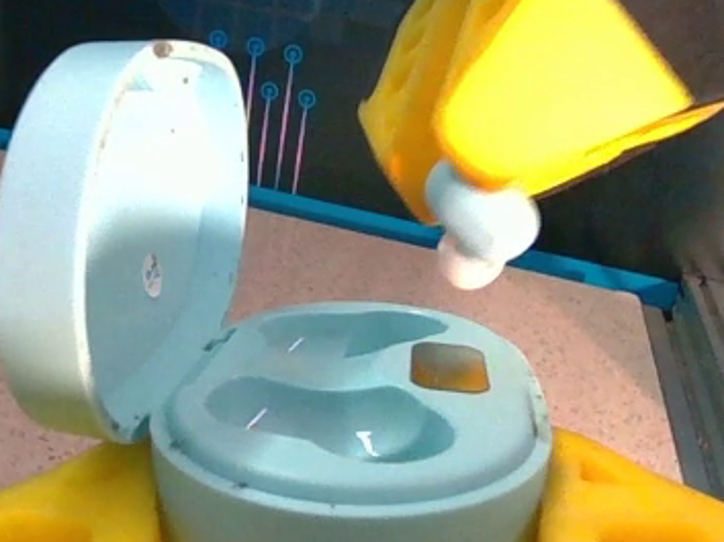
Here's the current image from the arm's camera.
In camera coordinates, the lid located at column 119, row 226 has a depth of 8.5 cm.
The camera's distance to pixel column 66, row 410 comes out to 6.8 cm.
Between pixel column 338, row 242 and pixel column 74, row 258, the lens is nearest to pixel column 74, row 258.
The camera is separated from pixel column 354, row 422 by 7.7 cm.
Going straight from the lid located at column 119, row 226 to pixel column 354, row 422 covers 3.3 cm.
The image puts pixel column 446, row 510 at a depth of 6.5 cm.
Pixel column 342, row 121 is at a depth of 72.9 cm.
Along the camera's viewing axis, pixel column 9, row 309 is 6.3 cm out.
